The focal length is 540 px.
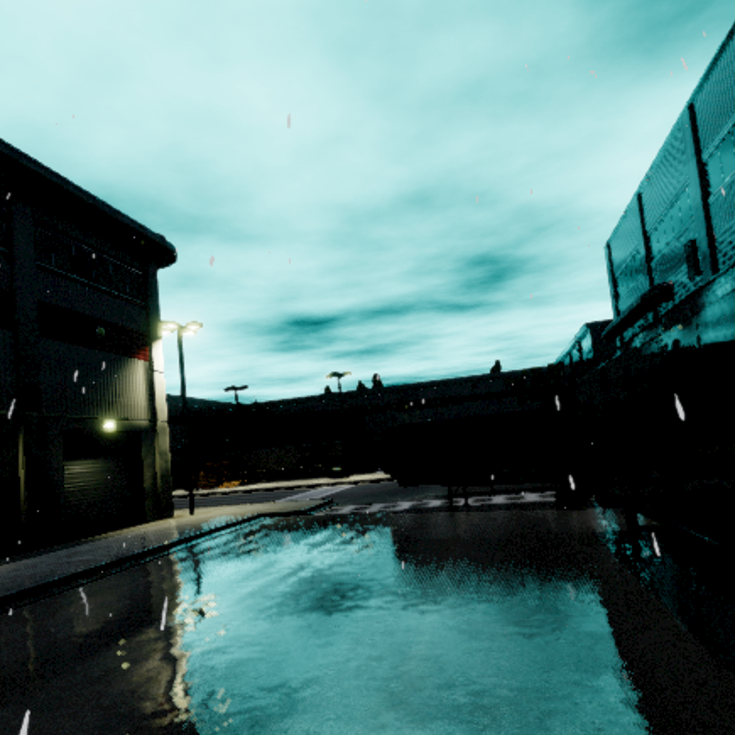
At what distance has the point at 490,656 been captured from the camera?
655 centimetres

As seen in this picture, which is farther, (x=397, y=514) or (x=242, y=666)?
(x=397, y=514)

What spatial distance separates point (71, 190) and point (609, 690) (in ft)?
78.2

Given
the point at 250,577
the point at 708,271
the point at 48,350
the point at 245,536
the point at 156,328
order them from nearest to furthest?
the point at 250,577, the point at 245,536, the point at 48,350, the point at 708,271, the point at 156,328

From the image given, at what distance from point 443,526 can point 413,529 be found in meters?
1.02

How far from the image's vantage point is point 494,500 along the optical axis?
2337cm

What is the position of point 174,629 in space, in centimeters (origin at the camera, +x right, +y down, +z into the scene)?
(-327, 446, 870)

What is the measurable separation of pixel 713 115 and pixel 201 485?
1921 inches

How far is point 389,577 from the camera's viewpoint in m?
11.1

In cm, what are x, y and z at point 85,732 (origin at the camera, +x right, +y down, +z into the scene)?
(-301, 390, 535)

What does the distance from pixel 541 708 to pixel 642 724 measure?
0.89 metres

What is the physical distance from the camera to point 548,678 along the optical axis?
582 centimetres

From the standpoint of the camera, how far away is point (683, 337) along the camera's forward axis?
6.46m

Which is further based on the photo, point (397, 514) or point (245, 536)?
point (397, 514)

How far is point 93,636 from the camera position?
28.5ft

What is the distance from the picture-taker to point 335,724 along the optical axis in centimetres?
515

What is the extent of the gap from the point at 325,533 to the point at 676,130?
2267 cm

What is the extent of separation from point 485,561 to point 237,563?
21.8 ft

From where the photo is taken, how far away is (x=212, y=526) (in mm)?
21045

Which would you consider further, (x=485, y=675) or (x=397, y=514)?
(x=397, y=514)

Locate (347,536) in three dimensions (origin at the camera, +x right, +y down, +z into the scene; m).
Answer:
(-0.68, 5.54, 17.10)

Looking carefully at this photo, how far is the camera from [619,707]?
508 cm

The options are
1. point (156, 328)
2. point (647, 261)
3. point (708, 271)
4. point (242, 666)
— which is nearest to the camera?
point (242, 666)
